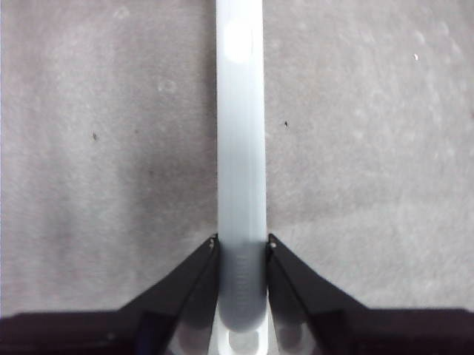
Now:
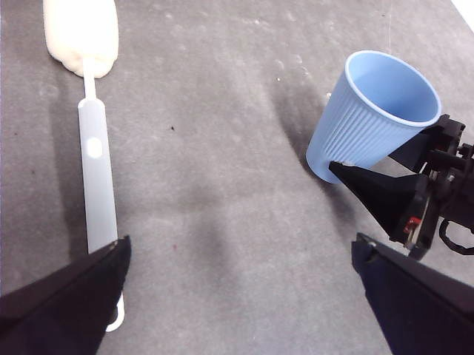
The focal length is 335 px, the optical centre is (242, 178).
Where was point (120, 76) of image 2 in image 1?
hidden
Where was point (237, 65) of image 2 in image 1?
[365, 42]
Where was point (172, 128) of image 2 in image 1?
[285, 123]
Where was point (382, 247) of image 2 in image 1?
on the gripper
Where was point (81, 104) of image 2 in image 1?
moved
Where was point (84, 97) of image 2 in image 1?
moved
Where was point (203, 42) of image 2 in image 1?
[326, 17]
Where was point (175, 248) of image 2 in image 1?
hidden
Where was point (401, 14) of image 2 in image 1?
out of view
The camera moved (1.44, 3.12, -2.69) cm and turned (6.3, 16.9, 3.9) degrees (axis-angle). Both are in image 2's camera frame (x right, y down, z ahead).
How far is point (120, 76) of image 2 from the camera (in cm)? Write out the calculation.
Same point in image 1: hidden, so can't triangulate
Depth ≈ 29.9 cm
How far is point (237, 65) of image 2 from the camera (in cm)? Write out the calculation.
Same point in image 1: (365, 42)
Lens distortion: small
With the camera's turn undone = (365, 42) rotated by (-6.3, -16.9, -3.9) degrees = (251, 86)
Parallax in y = 86 − 65 = 21 px
Pixels from centre = 86 − 178 = -92 px
Depth = (focal length × move down − pixels from centre × move ahead) ÷ parallax = (335 × 3.12 − (-92) × (-2.69)) ÷ 21 = (1045.2 − 247.48) ÷ 21 = 797.72 ÷ 21 = 38.0 cm
